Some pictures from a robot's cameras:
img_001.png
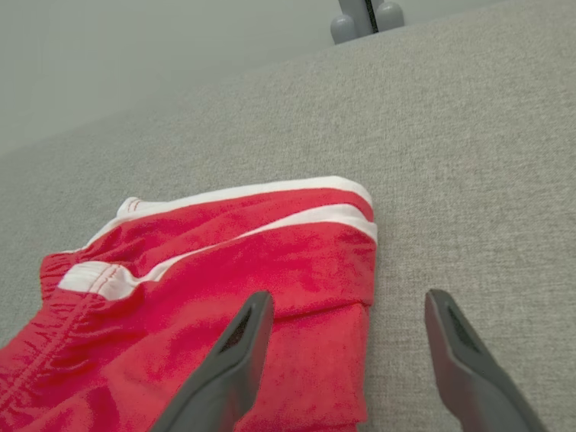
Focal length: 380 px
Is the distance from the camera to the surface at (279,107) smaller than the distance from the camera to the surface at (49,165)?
yes
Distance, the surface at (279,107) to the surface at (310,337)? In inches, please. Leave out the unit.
7.5
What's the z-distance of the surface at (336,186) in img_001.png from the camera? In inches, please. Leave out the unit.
6.1
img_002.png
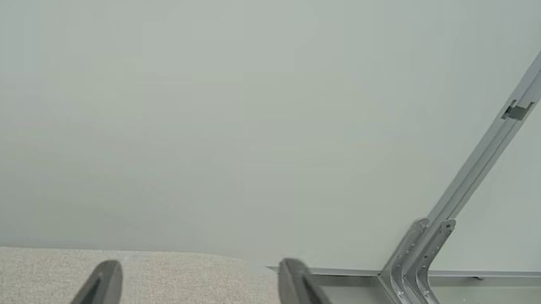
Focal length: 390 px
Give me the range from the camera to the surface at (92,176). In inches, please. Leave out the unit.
23.8
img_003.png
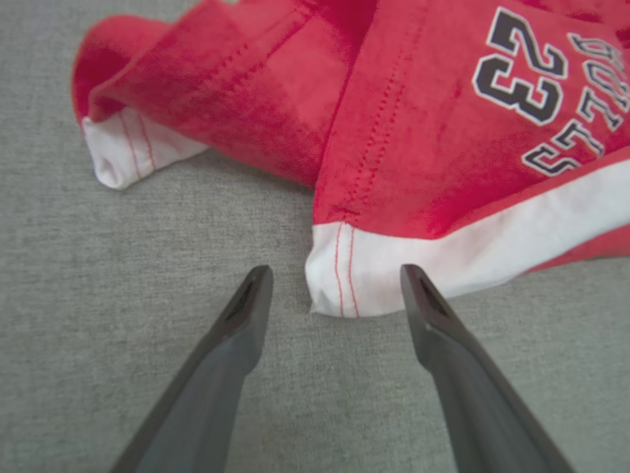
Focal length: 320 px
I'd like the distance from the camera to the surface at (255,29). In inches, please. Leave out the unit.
3.6
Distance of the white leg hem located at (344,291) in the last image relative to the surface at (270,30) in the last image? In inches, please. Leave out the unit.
3.3
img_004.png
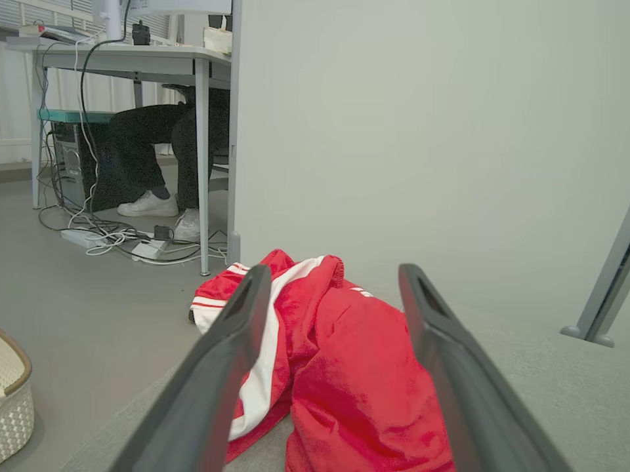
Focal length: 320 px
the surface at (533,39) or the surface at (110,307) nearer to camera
surface at (533,39)
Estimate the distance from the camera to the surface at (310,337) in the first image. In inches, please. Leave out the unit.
4.8
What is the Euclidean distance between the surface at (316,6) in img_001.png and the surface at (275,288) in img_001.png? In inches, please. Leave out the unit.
22.8
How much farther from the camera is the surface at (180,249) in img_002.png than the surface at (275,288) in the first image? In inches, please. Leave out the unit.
23.5
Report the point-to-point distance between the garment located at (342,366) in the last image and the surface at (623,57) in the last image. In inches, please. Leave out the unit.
30.4
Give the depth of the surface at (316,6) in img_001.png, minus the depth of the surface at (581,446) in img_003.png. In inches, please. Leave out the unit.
19.1
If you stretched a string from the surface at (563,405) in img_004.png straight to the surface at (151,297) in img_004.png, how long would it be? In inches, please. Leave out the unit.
44.5
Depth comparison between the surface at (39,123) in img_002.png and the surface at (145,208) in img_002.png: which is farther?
surface at (145,208) in img_002.png
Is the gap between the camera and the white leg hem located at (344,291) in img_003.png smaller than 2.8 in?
no
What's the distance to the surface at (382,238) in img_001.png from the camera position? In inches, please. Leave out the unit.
6.4
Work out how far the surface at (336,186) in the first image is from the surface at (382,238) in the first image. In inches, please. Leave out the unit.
1.2
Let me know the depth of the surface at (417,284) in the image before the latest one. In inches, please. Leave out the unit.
3.6
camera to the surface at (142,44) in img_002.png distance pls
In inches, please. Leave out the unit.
21.5
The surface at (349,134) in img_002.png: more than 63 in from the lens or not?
no
